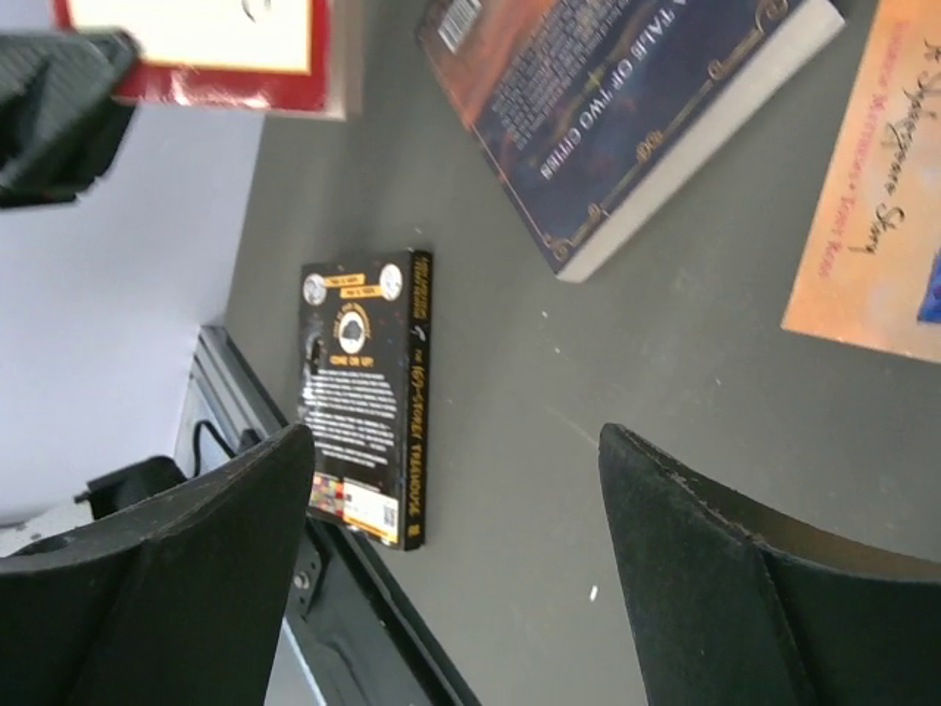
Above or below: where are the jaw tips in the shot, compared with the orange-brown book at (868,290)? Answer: Below.
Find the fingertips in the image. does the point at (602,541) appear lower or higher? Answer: Lower.
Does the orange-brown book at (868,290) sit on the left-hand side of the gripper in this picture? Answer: No.
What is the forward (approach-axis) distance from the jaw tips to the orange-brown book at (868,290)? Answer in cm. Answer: Approx. 6.0 centimeters.
